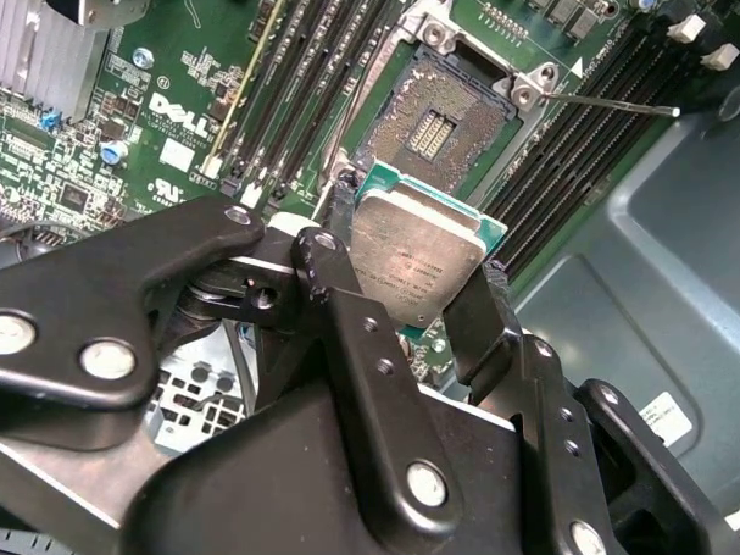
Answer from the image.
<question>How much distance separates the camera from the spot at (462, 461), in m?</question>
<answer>It's 0.078m away.</answer>
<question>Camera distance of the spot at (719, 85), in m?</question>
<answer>Somewhere near 0.200m.</answer>
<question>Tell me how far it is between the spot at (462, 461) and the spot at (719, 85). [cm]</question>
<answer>Just about 21.2cm.</answer>
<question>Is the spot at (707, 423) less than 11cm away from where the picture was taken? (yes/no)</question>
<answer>No.</answer>
